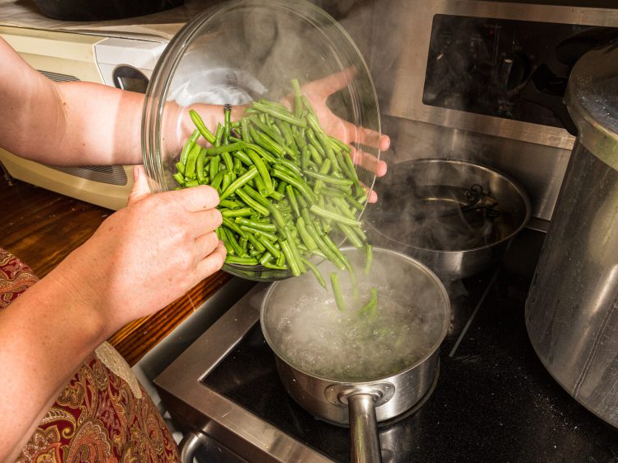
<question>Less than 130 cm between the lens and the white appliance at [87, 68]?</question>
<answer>Yes.</answer>
